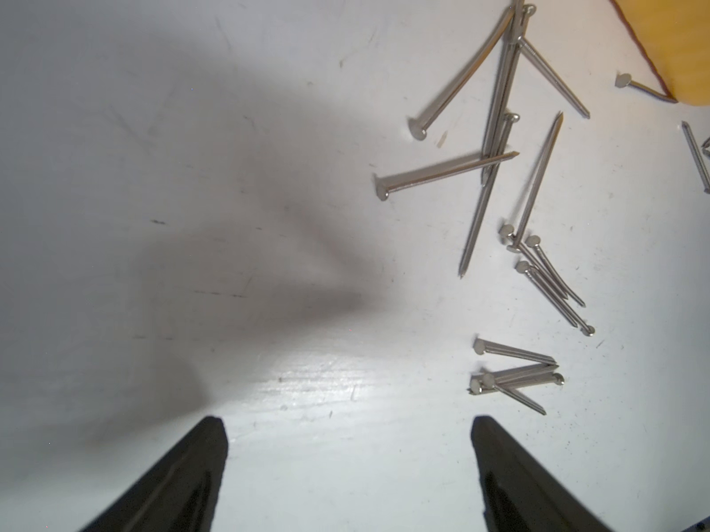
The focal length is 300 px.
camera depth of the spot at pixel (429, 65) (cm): 11.9
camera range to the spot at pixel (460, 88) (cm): 12.6
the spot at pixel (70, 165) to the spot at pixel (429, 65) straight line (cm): 12.4
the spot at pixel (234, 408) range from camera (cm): 10.8
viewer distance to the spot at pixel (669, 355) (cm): 26.8
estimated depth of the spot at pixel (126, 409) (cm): 9.4
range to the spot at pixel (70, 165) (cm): 7.8
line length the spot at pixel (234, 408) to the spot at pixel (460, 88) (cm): 15.0
